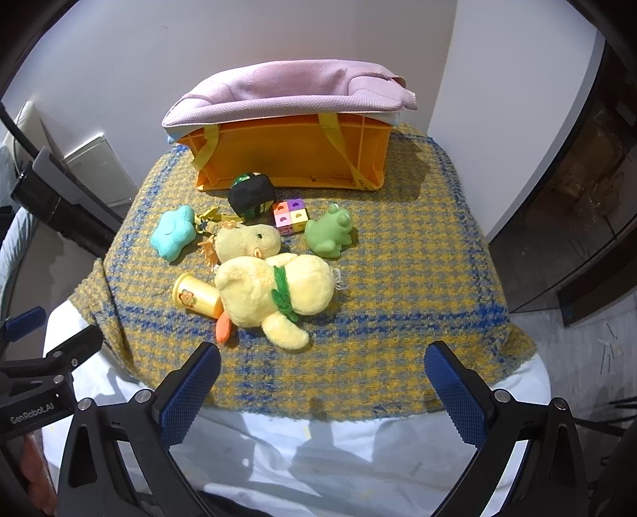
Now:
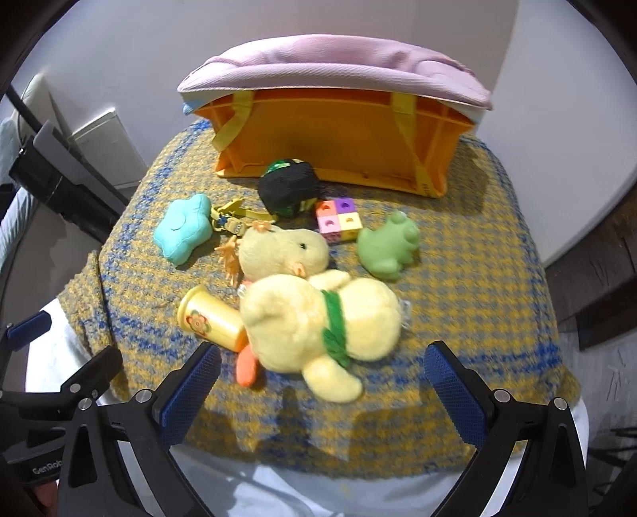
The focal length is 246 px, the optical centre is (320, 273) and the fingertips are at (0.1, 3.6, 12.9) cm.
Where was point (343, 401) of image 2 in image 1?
[294, 348]
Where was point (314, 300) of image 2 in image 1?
[265, 270]
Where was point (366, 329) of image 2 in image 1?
[303, 289]
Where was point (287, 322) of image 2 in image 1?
[245, 285]
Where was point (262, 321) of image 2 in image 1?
[228, 285]
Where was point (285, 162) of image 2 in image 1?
[247, 176]
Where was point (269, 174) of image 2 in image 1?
[235, 186]
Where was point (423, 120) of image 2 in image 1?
[348, 130]
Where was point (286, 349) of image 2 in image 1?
[246, 305]
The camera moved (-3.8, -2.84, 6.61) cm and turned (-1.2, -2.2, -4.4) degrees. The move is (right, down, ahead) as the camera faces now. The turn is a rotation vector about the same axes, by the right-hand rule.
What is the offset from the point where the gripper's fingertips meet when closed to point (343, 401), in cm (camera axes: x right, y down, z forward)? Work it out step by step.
Match in image 1: (294, 348)
Lens distortion: too large to triangulate
Estimated depth ≈ 16.2 cm
Right of the camera ≈ 1.7 cm
Down from the camera ≈ 9.3 cm
Offset = (right, down, depth) - fingertips = (1.7, 9.3, 16.2) - (0.1, 3.6, 12.9) = (1.6, 5.7, 3.3) cm
Would closing now pinch that exact spot? no
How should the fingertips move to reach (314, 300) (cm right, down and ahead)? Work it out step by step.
Match in image 1: (265, 270)
Lens distortion: small
Without the rotation = (265, 270) rotated by (1.2, 2.2, 4.4) degrees = (275, 261)
Parallax in x = 275 - 314 = -39 px
Pixels from centre = 275 - 320 = -45 px
Depth = (focal length × move right - pixels from centre × move ahead) / parallax = (246 × (-3.8) - (-45) × 6.61) / (-39) = (-934.8 - (-297.45)) / (-39) = -637.35 / (-39) = 16.3 cm
Right of the camera = (x - centre x) × depth / focal length = (314 - 320) × 16.3 / 246 = -0.4 cm
Down from the camera = (y - centre y) × depth / focal length = (300 - 273) × 16.3 / 246 = 1.8 cm
Offset = (right, down, depth) - fingertips = (-0.4, 1.8, 16.3) - (0.1, 3.6, 12.9) = (-0.5, -1.8, 3.4) cm
Would closing now pinch that exact spot? no
